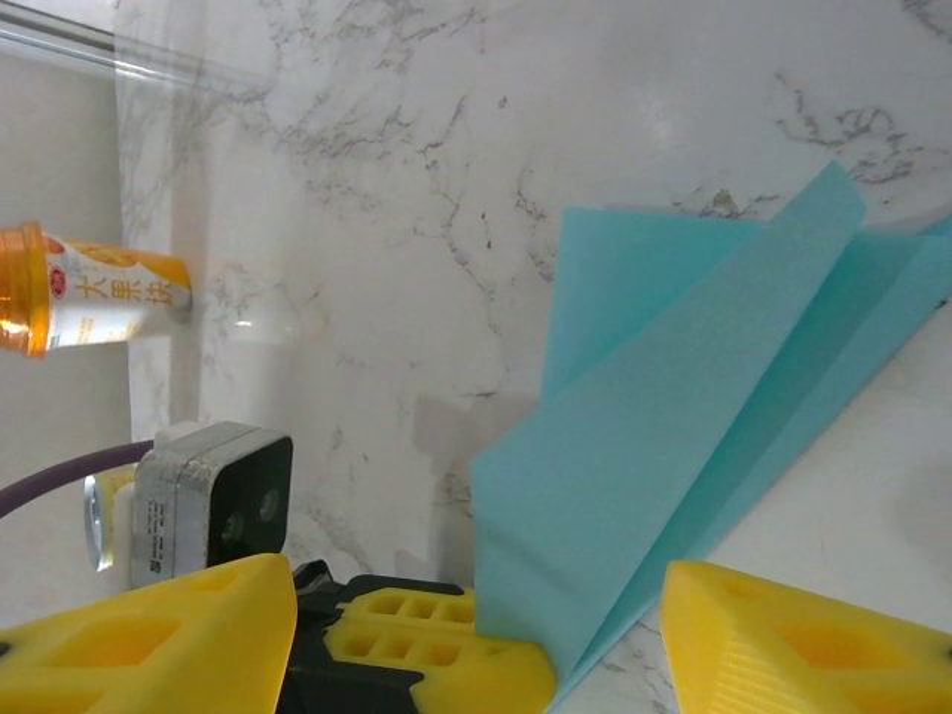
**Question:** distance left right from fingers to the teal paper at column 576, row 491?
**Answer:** Right by 2.4 centimeters.

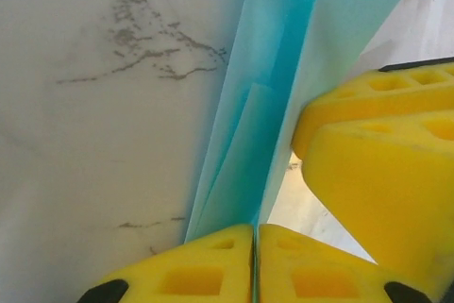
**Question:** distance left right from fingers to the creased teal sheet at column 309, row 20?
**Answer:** Right by 1.2 centimeters.

